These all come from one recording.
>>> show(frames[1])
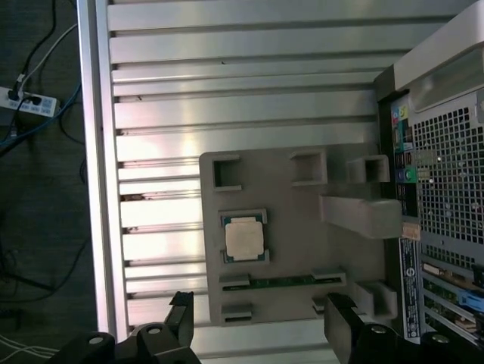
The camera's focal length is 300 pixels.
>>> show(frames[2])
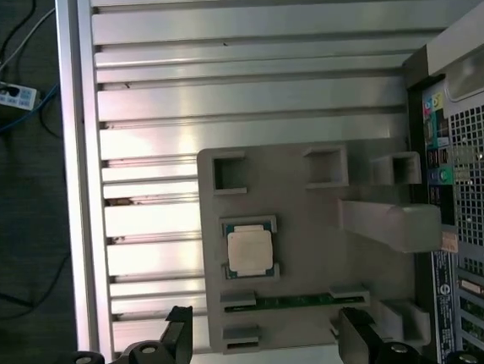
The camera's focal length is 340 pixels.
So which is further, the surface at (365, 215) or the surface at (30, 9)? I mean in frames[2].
surface at (30, 9)

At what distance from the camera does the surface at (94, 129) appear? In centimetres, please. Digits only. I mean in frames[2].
34.4

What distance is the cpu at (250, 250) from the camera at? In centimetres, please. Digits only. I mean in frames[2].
32.4

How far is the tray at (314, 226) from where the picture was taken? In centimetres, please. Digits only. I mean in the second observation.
34.0

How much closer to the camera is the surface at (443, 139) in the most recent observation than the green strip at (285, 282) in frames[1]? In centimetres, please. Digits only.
4.8

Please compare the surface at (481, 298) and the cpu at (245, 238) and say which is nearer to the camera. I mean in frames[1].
surface at (481, 298)

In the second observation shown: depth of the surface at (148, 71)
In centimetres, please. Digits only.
34.7

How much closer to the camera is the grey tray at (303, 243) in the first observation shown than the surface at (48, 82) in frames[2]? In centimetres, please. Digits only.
79.8

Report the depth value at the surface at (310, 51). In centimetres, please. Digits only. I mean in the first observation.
36.5

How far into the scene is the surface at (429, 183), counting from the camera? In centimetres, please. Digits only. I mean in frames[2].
32.9

